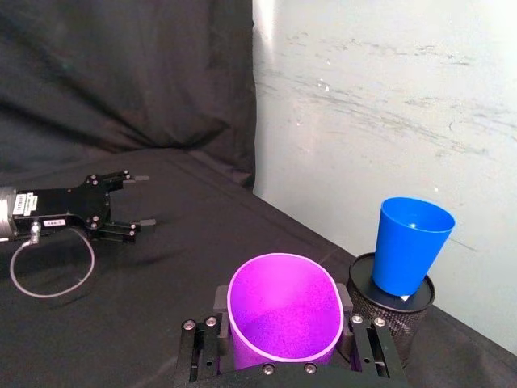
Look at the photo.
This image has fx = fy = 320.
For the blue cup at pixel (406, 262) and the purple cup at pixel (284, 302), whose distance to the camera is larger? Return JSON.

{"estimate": "blue cup"}

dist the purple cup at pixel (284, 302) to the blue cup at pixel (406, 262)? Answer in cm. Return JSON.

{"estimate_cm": 16}

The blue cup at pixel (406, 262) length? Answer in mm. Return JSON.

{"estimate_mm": 93}

